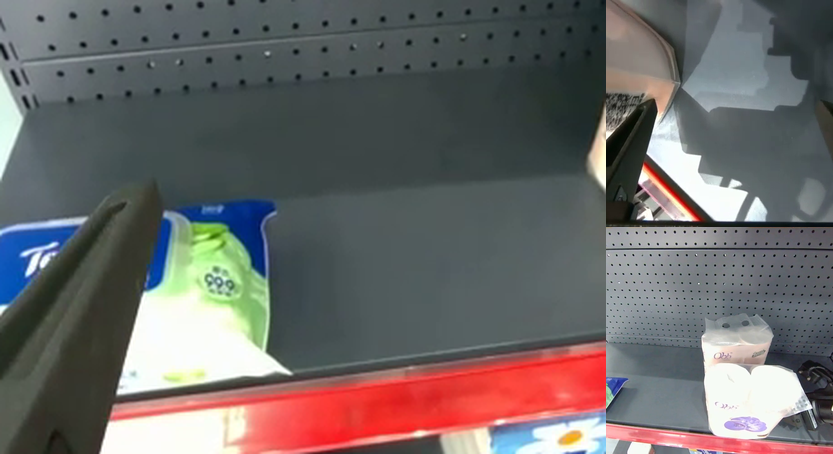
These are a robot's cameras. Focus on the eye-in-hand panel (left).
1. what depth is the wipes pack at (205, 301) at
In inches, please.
Roughly 11.9 in.
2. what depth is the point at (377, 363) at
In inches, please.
Roughly 13.1 in.
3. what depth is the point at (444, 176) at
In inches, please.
Roughly 17.9 in.
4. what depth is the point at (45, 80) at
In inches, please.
Roughly 20.9 in.
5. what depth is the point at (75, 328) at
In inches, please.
Roughly 3.5 in.
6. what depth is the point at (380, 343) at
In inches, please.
Roughly 13.9 in.
